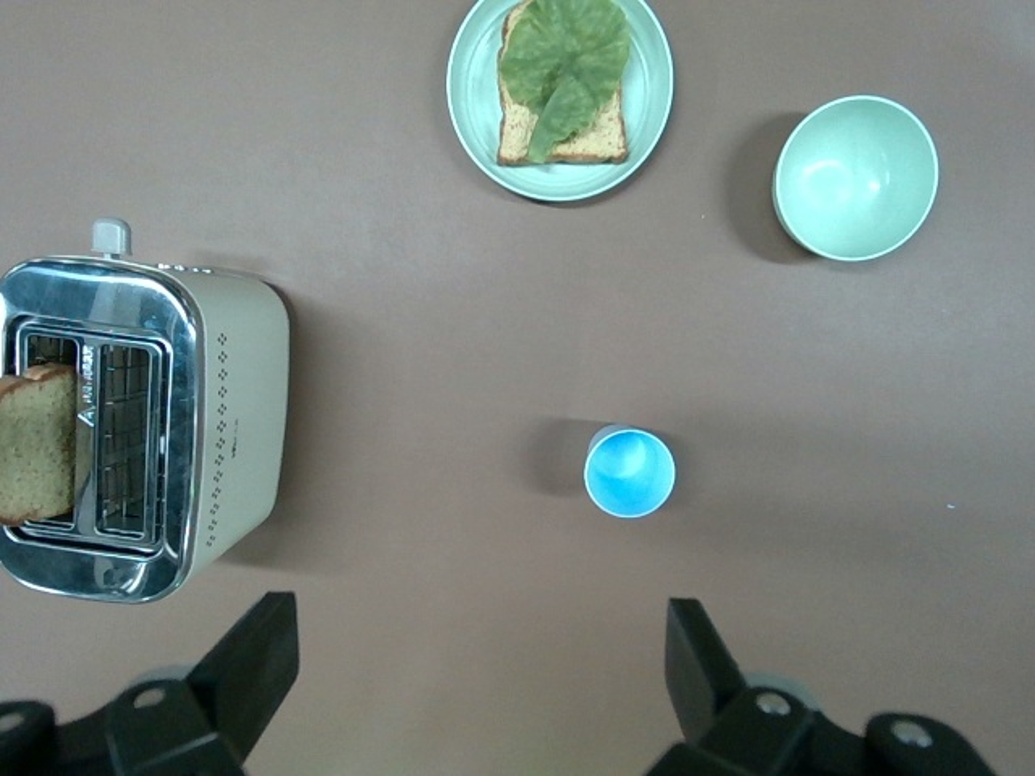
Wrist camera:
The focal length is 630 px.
Query: If I drag the toaster straight away from the light-blue cup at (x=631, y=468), which way does it move in the image, left or right?
Result: left
Query: If something were placed exactly halfway between the light-blue cup and the toaster, would it appear to the right of the light-blue cup?
Result: no
Query: Which of the light-blue cup or the toaster has the larger y coordinate if y increases downward in the image?
Result: the light-blue cup
Query: If a hook dragged the green bowl at (x=857, y=168) horizontally until it reached the nearer side edge of the picture, would it move right or left?
Result: right
